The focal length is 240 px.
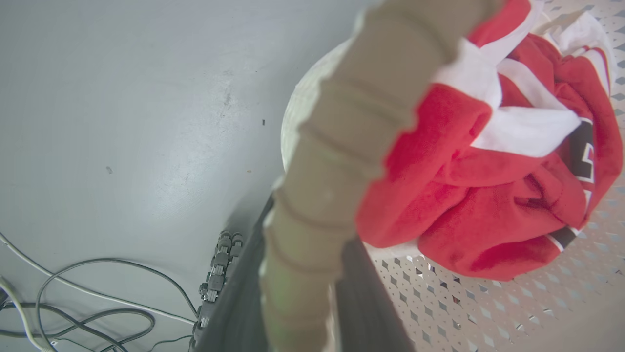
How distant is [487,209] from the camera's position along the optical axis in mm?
156

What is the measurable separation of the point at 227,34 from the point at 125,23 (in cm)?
15.3

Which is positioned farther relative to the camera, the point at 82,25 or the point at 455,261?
the point at 82,25

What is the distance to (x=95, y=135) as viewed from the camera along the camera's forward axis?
0.40 metres

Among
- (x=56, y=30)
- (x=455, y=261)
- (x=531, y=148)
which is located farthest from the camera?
(x=56, y=30)

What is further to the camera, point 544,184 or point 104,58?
point 104,58

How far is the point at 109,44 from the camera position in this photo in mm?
359

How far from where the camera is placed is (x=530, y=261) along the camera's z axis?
17.1 cm

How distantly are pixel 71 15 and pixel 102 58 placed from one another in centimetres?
7.2

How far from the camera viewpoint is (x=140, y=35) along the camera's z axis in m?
0.36

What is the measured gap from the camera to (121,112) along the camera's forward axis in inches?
15.57

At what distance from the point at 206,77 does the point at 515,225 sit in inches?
17.08

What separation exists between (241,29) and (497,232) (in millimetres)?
420

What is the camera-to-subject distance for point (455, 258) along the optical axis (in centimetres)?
18.1

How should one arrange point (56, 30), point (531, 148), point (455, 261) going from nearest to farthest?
1. point (531, 148)
2. point (455, 261)
3. point (56, 30)

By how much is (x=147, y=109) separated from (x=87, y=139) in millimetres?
121

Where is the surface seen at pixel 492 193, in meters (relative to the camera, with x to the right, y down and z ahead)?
(0.119, 0.016, 0.152)

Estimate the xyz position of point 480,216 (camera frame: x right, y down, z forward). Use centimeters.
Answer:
(11.5, 3.3, 15.9)

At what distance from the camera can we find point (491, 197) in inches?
6.04

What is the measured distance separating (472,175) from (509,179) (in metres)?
0.03

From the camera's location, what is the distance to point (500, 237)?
0.16m

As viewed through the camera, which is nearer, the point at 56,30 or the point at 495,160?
the point at 495,160

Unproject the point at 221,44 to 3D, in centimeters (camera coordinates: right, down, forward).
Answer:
(-14.4, -20.0, 38.1)
